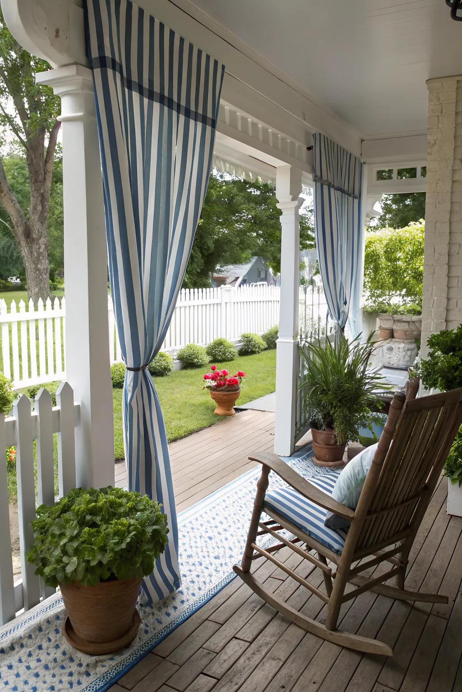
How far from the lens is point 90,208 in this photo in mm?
2244

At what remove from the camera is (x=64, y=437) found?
224 cm

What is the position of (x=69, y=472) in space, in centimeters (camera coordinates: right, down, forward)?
(-66, 52, 227)

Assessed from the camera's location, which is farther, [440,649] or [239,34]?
[239,34]

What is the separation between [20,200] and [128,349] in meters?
11.1

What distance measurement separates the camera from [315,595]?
7.68ft

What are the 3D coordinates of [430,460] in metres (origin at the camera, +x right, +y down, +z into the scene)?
(0.79, 0.45, 2.18)

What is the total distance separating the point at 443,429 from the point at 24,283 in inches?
478

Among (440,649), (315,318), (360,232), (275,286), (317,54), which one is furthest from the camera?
(275,286)

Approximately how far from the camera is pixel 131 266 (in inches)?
91.7

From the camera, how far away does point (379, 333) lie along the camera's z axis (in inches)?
263

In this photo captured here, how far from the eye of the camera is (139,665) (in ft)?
6.66

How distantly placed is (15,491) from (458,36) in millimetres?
4169

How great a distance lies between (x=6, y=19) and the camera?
6.50 ft

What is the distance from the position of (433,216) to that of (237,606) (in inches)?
123

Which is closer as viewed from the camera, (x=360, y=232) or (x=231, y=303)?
(x=360, y=232)

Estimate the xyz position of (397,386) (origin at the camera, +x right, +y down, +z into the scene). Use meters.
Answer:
(1.73, 0.42, 5.75)

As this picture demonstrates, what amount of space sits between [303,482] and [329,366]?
91.8 inches

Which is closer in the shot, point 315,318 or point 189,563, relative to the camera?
point 189,563

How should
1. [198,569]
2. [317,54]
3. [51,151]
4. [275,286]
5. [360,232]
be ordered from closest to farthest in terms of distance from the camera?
[198,569] → [317,54] → [360,232] → [51,151] → [275,286]

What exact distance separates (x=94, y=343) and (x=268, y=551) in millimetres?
1228

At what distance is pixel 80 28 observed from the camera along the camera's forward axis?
7.10ft

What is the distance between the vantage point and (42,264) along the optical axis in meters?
9.51
